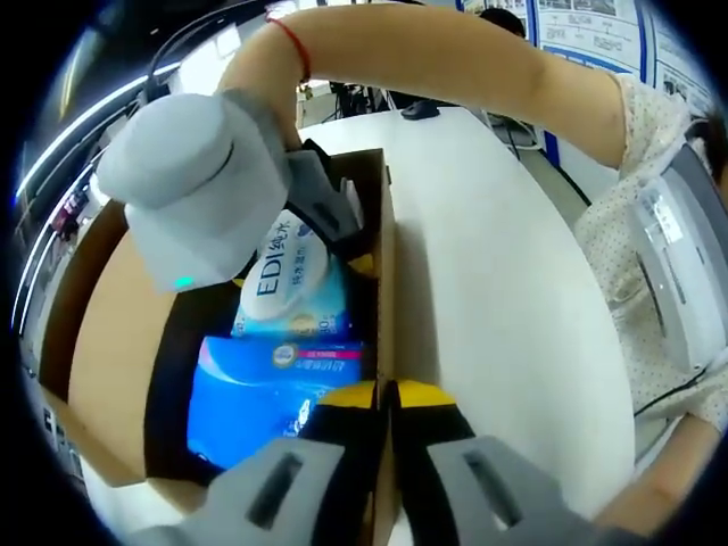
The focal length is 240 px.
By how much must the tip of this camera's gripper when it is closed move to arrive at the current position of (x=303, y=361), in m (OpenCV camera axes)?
(-0.042, -0.002, 0.002)

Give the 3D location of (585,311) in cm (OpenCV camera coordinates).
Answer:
(19.6, 3.3, 16.6)

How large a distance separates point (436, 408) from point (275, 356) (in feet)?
0.321

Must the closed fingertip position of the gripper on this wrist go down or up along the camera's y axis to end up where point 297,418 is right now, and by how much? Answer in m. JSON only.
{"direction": "down", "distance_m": 0.024}

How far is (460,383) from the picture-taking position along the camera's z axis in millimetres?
158

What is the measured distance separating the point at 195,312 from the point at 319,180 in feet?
0.487

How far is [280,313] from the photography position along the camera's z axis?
150 mm

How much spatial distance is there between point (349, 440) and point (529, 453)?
150mm

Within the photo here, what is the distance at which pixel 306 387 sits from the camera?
0.116m

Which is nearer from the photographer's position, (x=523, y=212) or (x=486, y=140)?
(x=523, y=212)

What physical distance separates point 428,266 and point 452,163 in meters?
0.206

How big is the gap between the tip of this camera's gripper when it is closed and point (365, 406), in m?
0.038

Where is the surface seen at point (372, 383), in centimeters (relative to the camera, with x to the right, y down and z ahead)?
(-0.4, 5.1, 10.5)

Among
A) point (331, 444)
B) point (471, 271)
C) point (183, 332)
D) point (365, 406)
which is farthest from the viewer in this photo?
point (471, 271)

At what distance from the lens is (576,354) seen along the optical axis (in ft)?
0.482

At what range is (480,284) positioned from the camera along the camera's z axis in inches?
8.02

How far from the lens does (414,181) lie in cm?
31.0

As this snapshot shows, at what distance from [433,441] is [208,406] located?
5.76 inches

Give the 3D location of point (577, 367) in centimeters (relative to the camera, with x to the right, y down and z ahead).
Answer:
(16.6, 7.8, 14.0)

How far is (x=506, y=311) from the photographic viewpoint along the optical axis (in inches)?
7.26

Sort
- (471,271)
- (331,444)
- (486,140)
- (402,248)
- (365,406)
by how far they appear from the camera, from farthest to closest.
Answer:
(486,140) > (402,248) > (471,271) > (365,406) > (331,444)

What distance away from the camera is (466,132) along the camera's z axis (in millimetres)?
400

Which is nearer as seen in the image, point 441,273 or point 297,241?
point 297,241

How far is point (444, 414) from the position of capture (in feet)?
0.258

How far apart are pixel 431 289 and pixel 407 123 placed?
436 millimetres

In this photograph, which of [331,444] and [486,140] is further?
[486,140]

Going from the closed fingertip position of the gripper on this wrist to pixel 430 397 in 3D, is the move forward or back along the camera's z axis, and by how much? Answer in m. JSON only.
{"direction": "back", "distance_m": 0.030}
